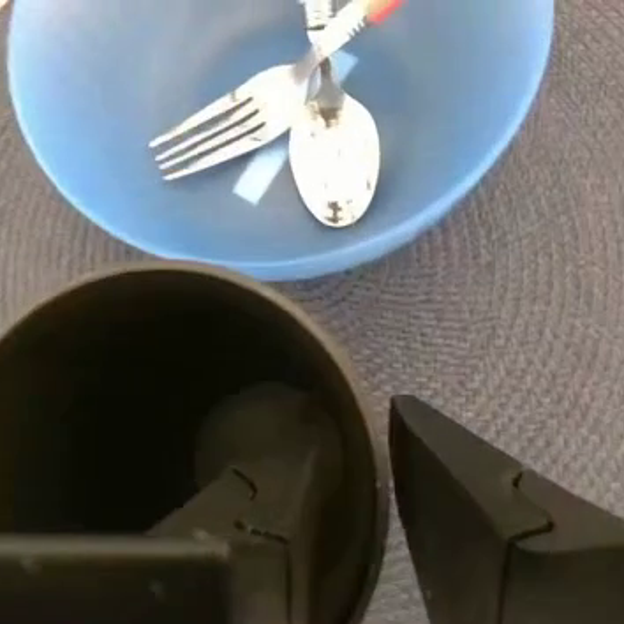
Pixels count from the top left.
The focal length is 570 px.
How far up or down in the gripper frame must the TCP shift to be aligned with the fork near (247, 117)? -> 5.2 centimetres up
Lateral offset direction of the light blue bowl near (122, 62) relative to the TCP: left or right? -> left
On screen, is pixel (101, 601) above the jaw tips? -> no
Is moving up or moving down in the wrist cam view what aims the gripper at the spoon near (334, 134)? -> up
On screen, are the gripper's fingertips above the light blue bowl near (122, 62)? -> no
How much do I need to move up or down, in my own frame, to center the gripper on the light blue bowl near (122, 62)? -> 7.2 centimetres up
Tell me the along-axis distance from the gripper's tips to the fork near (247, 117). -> 14.4 centimetres
